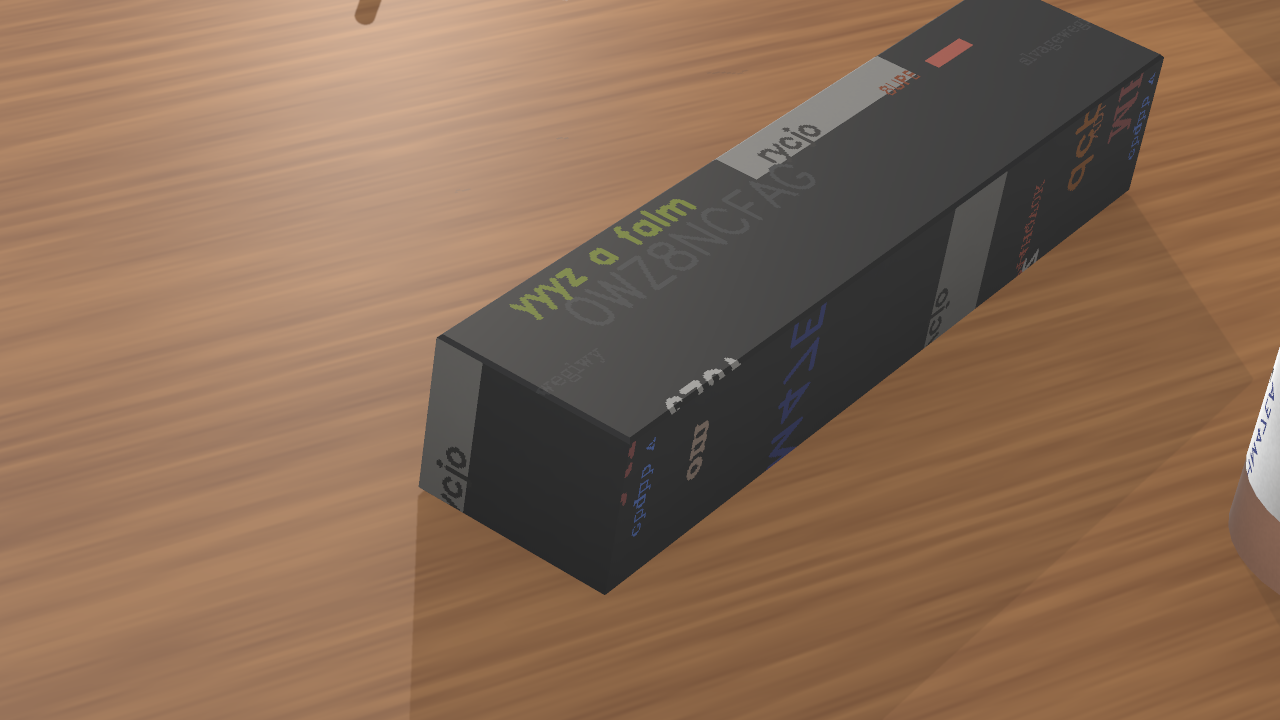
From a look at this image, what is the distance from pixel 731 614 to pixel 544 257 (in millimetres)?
119

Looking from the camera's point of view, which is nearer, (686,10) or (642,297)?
(642,297)

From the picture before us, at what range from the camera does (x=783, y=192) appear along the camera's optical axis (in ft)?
2.164

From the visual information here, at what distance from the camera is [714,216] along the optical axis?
2.129 feet

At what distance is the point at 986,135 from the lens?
2.261 feet

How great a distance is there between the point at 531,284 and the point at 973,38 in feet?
0.495

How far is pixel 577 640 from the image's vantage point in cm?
59.5

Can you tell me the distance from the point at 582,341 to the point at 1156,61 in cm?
18.5

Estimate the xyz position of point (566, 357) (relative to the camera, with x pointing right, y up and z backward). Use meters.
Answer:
(-0.014, 0.000, -0.603)

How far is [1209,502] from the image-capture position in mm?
656

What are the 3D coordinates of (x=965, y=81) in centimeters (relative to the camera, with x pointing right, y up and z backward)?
(7.1, 6.1, -70.6)

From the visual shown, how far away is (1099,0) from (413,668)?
0.324 m

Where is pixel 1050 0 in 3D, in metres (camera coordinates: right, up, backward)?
(0.104, 0.091, -0.821)

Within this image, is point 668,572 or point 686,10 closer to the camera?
point 668,572

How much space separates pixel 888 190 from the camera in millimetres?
666

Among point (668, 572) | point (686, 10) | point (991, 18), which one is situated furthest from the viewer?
point (686, 10)

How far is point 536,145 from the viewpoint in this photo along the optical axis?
0.732 metres

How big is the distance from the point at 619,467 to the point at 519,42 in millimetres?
204

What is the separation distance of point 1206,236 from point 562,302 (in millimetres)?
190

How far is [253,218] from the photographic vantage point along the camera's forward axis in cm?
69.3

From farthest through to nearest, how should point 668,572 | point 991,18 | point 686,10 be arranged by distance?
point 686,10
point 991,18
point 668,572

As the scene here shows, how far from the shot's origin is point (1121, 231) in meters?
0.736

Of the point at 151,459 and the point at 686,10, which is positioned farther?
the point at 686,10
